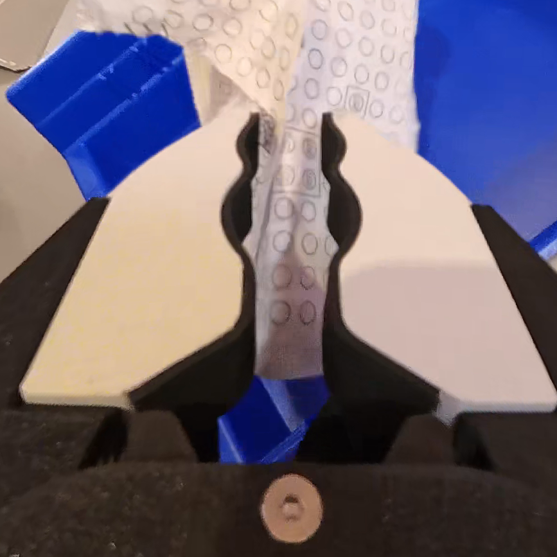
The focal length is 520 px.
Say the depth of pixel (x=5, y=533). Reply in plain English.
It's roughly 0.056 metres from the lens.
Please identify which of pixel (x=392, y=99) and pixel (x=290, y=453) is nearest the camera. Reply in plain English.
It looks like pixel (x=392, y=99) is nearer.
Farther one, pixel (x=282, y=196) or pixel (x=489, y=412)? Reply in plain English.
That would be pixel (x=282, y=196).
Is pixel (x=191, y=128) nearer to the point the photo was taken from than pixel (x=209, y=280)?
no
